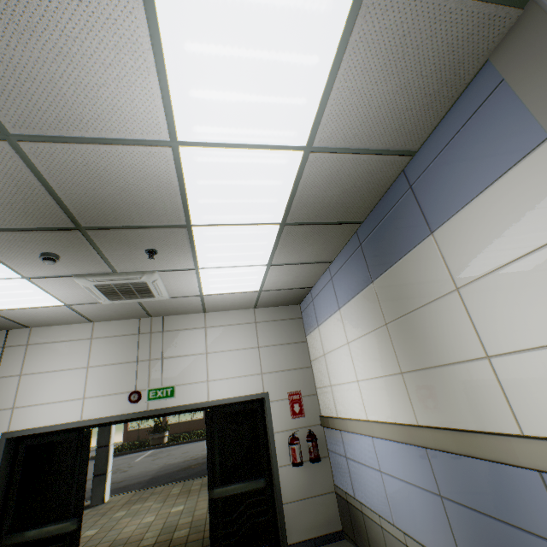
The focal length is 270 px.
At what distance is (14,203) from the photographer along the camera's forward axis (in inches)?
87.9

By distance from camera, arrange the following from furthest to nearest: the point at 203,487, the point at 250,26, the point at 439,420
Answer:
the point at 203,487, the point at 439,420, the point at 250,26

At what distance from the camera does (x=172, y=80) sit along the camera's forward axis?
1.58 meters

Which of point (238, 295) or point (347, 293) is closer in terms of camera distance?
point (347, 293)

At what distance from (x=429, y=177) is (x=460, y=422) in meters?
1.96

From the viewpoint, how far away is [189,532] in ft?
17.7

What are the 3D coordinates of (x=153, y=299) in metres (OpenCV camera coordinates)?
(-1.90, 0.41, 4.32)

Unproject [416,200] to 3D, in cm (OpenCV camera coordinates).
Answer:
(126, -65, 241)

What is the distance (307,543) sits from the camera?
4215 mm

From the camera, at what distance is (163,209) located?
2555mm

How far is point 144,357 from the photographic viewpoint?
496 cm

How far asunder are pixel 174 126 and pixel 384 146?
1625 mm

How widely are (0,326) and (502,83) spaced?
6.97m

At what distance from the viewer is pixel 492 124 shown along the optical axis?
1.74m

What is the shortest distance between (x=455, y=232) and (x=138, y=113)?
2338mm

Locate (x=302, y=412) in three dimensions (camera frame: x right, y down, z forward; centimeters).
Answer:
(54, 255, 501)

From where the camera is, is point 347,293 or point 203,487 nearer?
point 347,293

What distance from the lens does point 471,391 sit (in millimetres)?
1998

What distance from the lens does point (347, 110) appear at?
1.91 meters

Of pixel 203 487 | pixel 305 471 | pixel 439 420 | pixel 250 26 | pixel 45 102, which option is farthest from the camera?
pixel 203 487

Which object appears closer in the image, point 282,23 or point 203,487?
point 282,23

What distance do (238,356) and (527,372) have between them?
4.35m

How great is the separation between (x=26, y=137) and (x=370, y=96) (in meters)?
2.26
